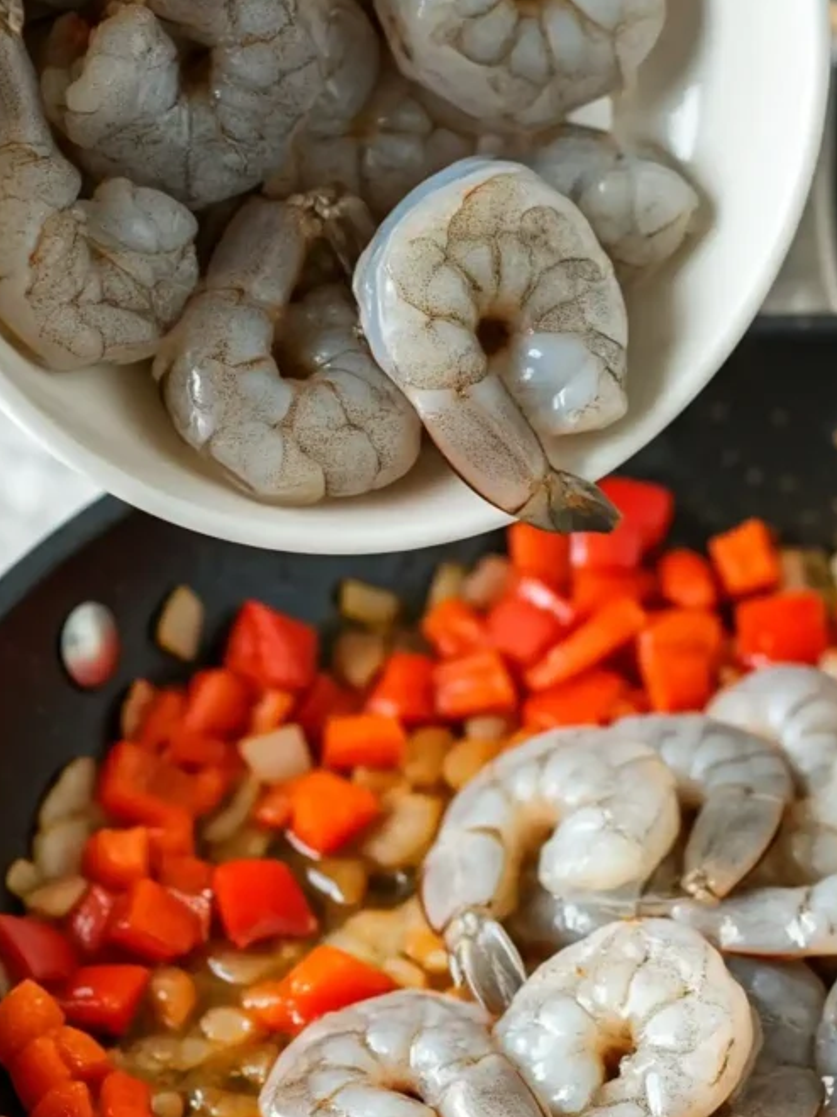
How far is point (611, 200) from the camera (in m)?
0.644
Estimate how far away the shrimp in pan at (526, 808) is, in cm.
69.3
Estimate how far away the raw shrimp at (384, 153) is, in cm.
64.9
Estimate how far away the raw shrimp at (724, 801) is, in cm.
69.8
